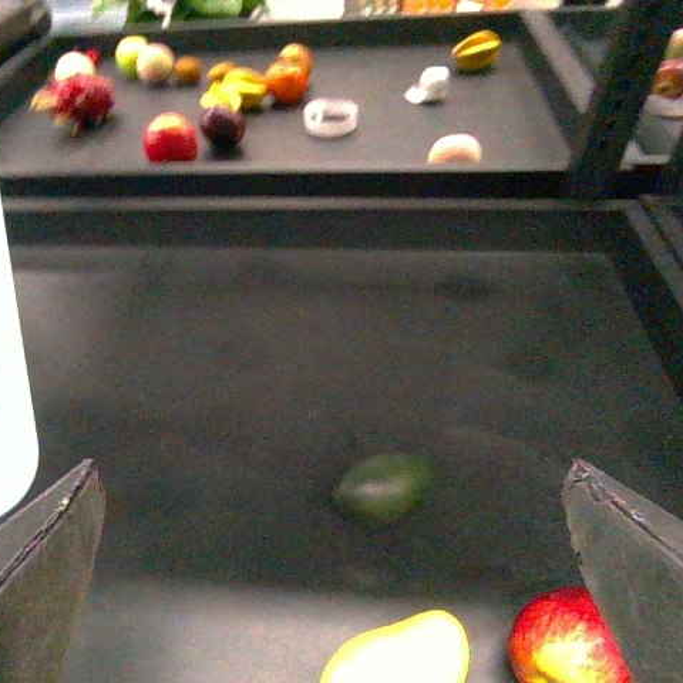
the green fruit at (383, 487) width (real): 3.1 inches
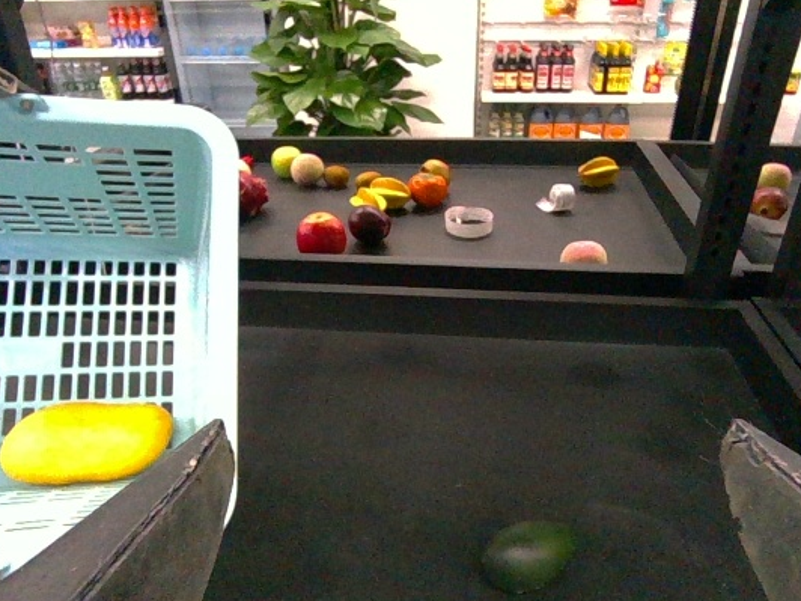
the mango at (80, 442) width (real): 2.4 inches
